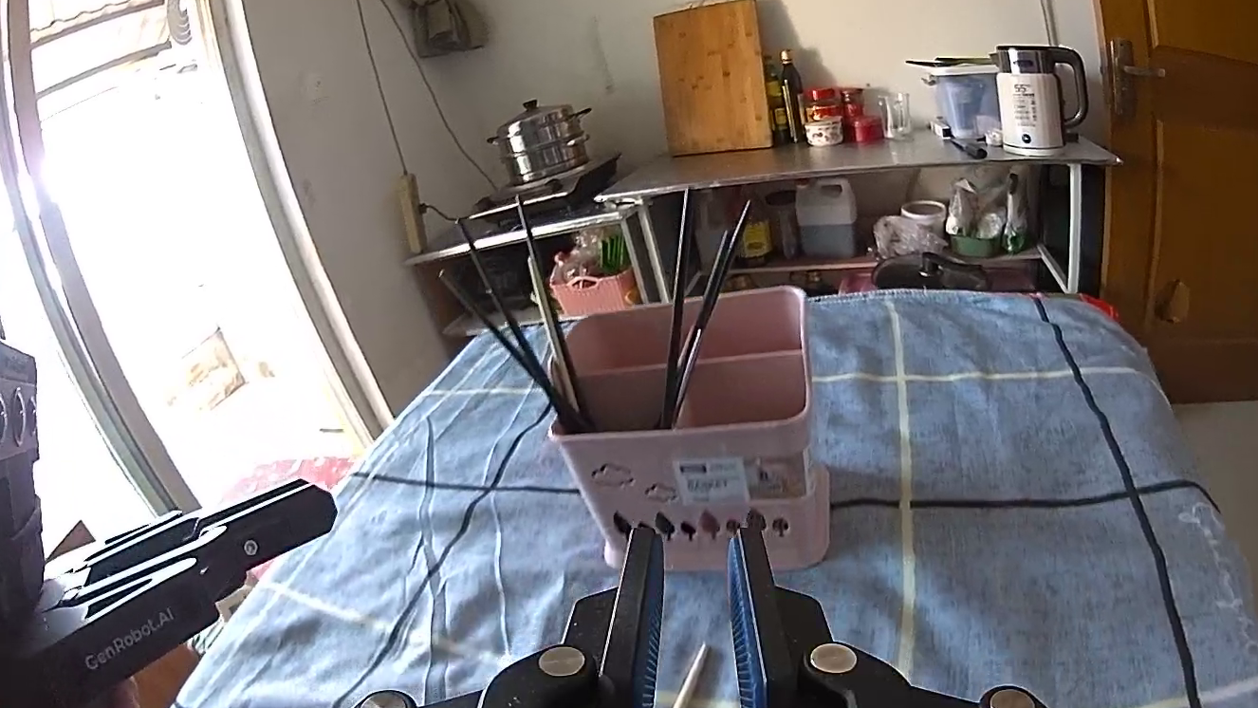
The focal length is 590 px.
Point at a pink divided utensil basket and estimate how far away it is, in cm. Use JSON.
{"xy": [733, 455], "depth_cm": 30.7}
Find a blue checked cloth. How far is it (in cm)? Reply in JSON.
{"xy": [991, 437], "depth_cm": 39.0}
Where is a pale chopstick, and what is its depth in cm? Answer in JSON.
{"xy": [692, 678], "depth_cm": 29.3}
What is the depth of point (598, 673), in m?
0.077
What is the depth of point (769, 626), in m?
0.088
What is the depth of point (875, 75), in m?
1.381
